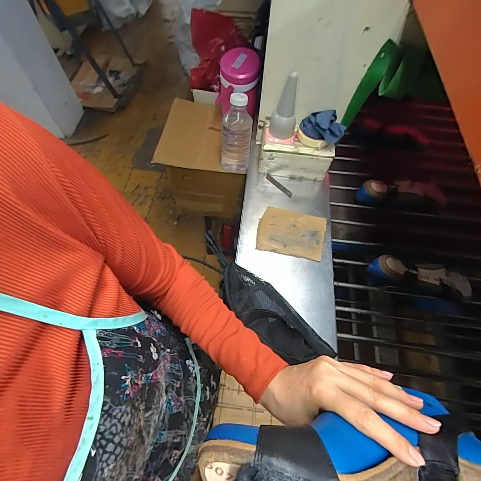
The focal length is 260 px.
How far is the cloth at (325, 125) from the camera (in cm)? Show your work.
Edge pixels: (299, 127), (345, 127)
Physical size across the view ≈ 11.9 cm
Size in pixels = 345 - 299 = 46 px
Depth = focal length * physical size / size in pixels = 260 * 11.9 / 46 = 67.3 cm
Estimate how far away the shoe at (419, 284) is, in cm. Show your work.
Edge pixels: (373, 260), (468, 300)
Physical size across the view ≈ 25.6 cm
Size in pixels = sqrt((468 - 373)^2 + (300 - 260)^2) = 103 px
Depth = focal length * physical size / size in pixels = 260 * 25.6 / 103 = 64.6 cm
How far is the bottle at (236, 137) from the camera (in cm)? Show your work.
Edge pixels: (239, 92), (233, 173)
Physical size across the view ≈ 24.8 cm
Size in pixels = sqrt((239 - 233)^2 + (173 - 92)^2) = 81 px
Depth = focal length * physical size / size in pixels = 260 * 24.8 / 81 = 79.6 cm
